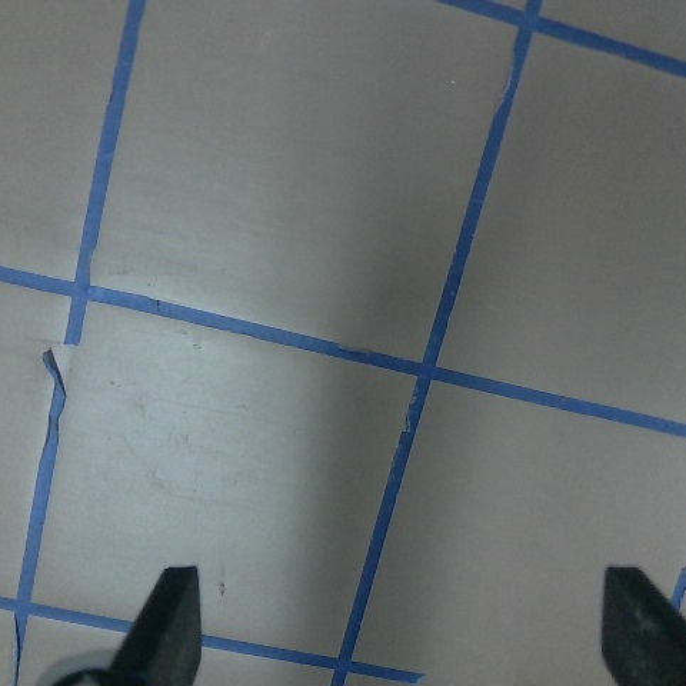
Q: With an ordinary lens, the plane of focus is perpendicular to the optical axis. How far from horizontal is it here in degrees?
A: about 12 deg
